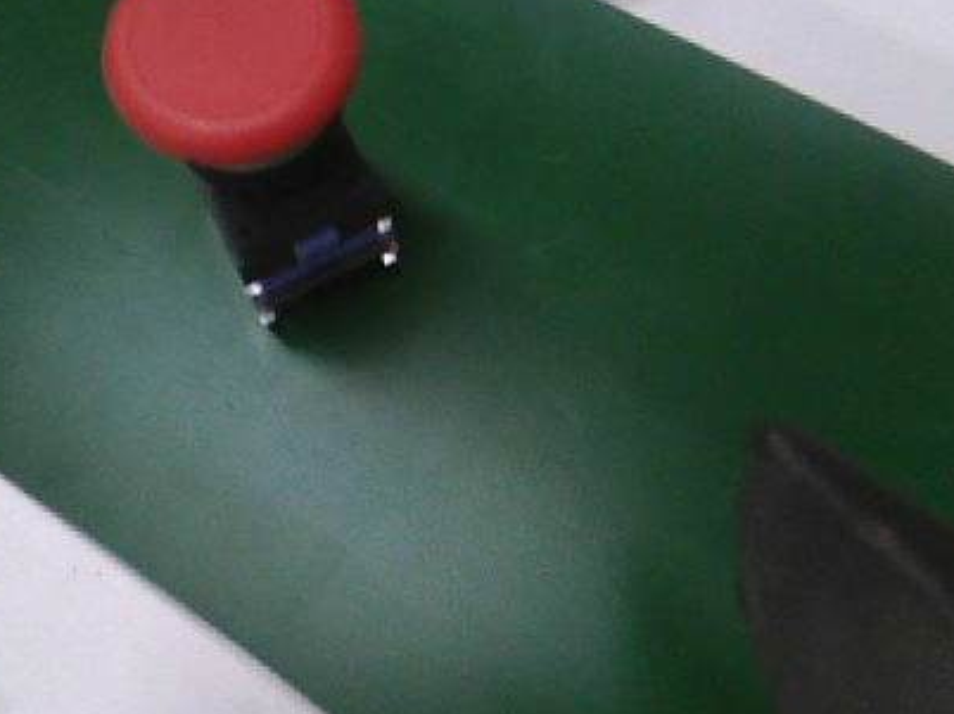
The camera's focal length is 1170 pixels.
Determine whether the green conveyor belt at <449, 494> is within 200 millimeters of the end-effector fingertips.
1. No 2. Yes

2.

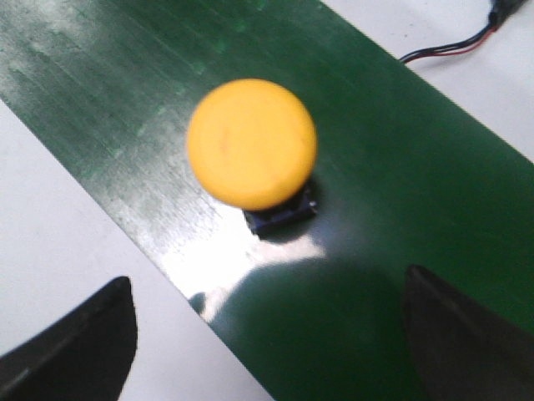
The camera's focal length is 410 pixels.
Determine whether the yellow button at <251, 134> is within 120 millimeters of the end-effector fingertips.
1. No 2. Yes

2.

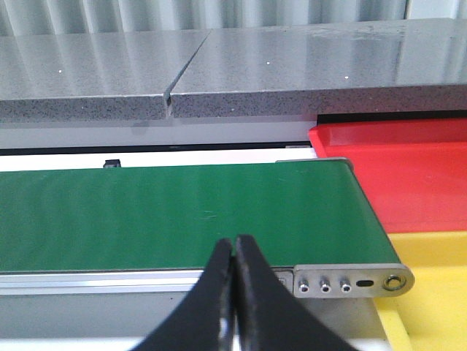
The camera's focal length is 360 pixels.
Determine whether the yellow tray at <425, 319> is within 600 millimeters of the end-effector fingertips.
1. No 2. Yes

2.

